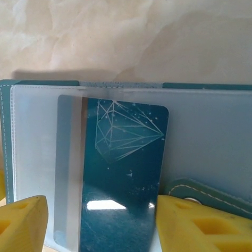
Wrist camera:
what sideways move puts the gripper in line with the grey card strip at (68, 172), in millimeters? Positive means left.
+17

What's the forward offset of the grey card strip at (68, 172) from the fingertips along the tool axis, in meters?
0.021

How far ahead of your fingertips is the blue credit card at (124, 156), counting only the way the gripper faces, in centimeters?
0.8

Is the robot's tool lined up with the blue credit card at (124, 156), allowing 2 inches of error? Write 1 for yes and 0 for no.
1

